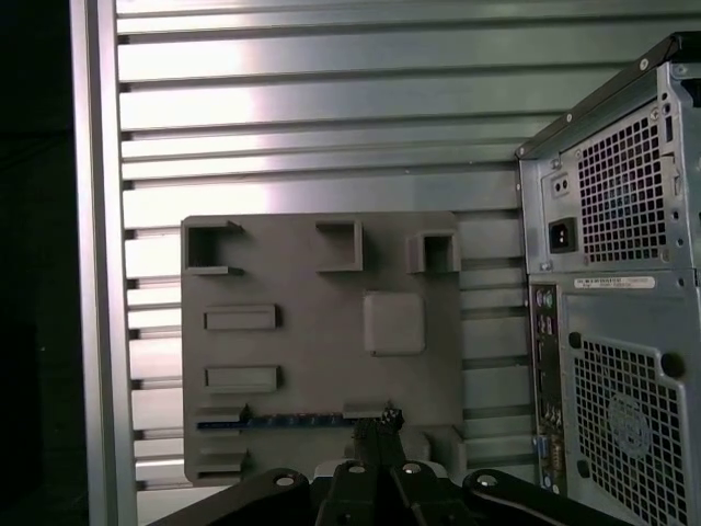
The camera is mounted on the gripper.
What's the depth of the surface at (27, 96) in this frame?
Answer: 115.2 centimetres
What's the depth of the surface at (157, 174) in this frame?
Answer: 34.8 centimetres
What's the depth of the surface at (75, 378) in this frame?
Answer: 114.2 centimetres
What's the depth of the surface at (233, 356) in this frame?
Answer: 33.5 centimetres
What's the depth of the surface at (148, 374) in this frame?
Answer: 34.1 centimetres
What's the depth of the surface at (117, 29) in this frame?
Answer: 35.0 centimetres
